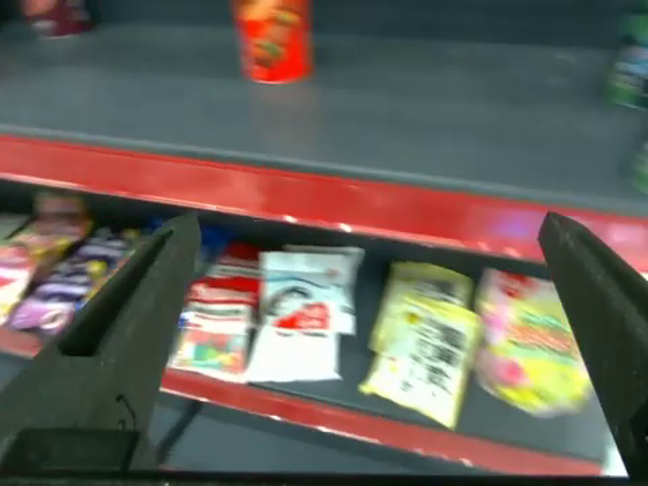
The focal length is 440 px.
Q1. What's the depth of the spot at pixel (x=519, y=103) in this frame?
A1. 41.6 cm

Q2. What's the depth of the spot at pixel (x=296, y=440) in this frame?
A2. 101.2 cm

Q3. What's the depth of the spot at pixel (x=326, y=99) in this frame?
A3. 43.8 cm

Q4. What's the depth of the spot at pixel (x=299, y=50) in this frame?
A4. 45.5 cm

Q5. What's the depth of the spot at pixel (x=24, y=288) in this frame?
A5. 82.6 cm

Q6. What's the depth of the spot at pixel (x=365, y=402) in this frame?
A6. 64.8 cm

